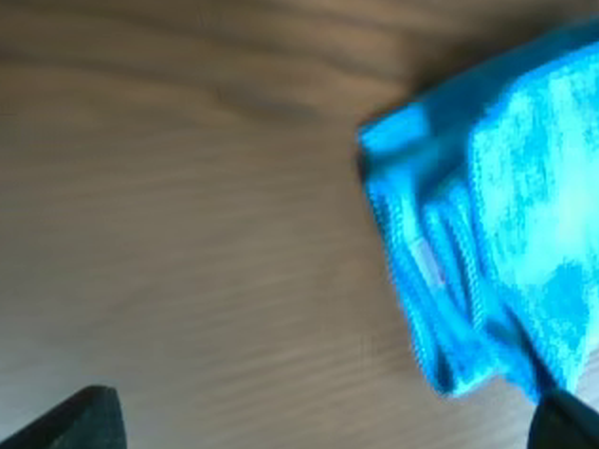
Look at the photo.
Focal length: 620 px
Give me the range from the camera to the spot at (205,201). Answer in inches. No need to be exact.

Around 8 inches.

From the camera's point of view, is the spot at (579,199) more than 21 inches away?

Nope

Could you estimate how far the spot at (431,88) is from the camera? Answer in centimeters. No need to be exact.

It's about 24 centimeters away.

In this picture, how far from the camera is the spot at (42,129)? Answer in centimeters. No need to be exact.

The spot at (42,129) sits about 16 centimeters away.

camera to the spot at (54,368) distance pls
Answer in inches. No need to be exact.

Depth: 7 inches.

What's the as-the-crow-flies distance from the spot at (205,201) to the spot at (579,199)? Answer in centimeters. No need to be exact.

Just about 14 centimeters.

